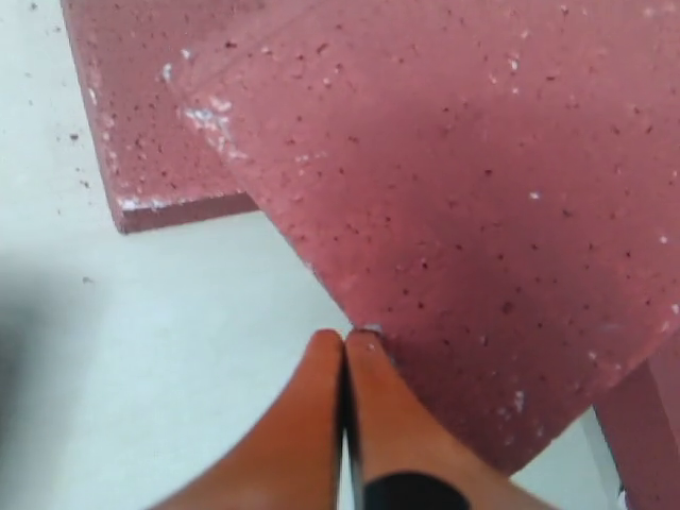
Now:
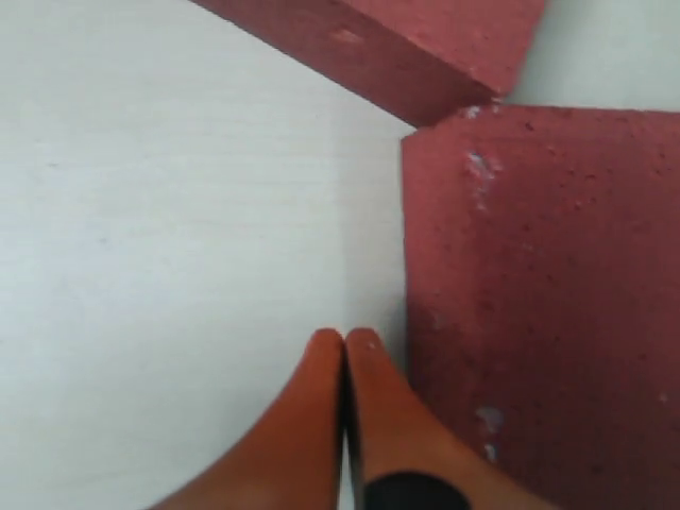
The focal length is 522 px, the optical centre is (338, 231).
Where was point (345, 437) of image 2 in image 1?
on the gripper
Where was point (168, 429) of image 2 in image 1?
out of view
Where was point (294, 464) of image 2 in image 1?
on the gripper
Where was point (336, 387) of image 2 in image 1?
on the gripper
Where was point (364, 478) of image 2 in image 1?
on the gripper
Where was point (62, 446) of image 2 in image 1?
out of view
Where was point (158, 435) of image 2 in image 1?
out of view
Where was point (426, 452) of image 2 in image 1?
on the gripper
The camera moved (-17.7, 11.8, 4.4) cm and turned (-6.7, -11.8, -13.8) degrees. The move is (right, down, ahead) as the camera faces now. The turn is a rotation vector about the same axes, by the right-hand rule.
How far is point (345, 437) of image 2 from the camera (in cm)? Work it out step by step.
Same point in image 1: it moves with the camera, so can't triangulate
Estimated depth ≈ 10.7 cm
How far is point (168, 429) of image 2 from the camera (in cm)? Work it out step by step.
Same point in image 1: out of view, so can't triangulate
Estimated depth ≈ 15.5 cm
